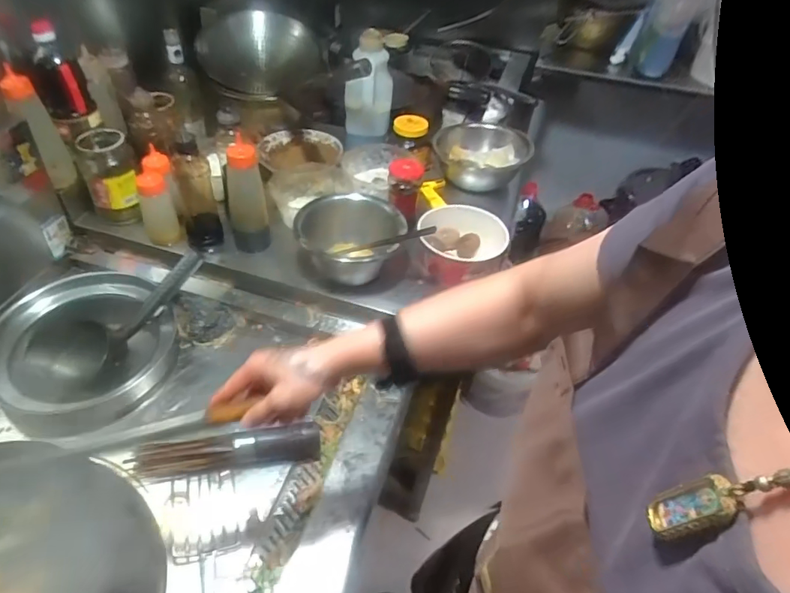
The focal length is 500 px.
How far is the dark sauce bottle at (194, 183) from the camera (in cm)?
92.6
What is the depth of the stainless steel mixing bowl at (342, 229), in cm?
92.2
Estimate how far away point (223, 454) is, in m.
0.733
